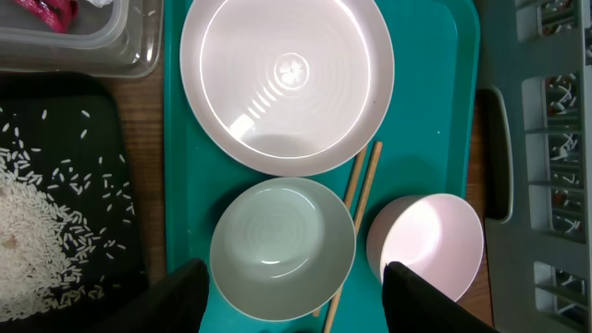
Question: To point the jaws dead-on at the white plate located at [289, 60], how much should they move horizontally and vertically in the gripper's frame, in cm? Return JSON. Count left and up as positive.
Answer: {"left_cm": 0.7, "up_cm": 4.0}

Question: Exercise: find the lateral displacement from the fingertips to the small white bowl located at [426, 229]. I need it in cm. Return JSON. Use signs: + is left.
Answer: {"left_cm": -14.4}

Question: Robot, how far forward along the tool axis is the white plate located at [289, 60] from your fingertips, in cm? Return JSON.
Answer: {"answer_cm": 20.9}

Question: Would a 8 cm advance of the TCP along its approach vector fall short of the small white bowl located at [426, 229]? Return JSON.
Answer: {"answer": true}

